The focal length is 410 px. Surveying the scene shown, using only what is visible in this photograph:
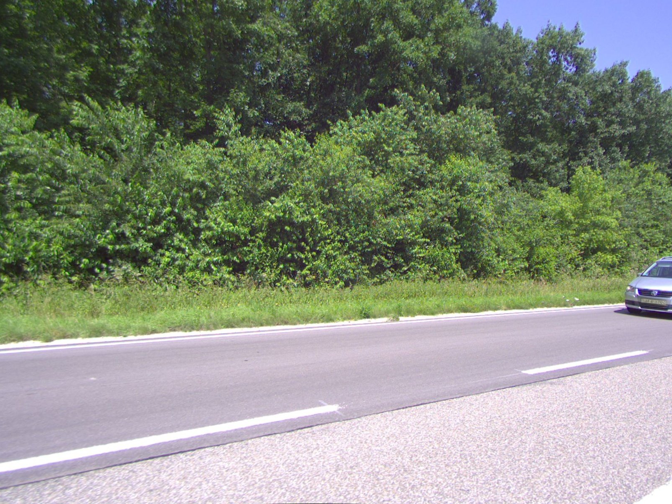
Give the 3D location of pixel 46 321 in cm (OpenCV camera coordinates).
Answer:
(-519, 119, 718)

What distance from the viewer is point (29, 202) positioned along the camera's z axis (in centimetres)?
1037

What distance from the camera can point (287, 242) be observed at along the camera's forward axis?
12.9 meters

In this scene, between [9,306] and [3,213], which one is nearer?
[9,306]

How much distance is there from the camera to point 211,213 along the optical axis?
1271cm

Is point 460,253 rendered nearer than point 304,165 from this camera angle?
No

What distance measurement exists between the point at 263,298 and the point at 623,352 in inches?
298

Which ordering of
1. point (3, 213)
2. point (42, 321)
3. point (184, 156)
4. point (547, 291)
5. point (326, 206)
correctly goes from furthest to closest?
point (547, 291), point (326, 206), point (184, 156), point (3, 213), point (42, 321)

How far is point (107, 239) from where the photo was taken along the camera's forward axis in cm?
1043

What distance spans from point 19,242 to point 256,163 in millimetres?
6185

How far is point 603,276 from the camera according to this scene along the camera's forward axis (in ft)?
73.2

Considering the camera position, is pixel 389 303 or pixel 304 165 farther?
pixel 304 165

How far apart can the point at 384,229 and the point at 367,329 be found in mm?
7983

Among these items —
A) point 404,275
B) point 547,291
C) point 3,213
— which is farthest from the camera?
point 547,291

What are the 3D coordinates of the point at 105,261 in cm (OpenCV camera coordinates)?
(-632, 26, 1105)

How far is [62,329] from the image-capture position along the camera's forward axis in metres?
7.07

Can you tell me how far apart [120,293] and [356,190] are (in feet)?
26.6

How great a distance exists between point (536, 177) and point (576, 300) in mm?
24558

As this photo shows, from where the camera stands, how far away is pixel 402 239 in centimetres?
1557

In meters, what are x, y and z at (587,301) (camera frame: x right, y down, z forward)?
(8.82, 1.68, 14.93)

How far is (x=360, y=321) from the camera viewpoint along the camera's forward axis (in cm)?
942

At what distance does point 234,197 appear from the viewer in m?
12.7

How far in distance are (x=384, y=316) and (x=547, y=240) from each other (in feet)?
48.4
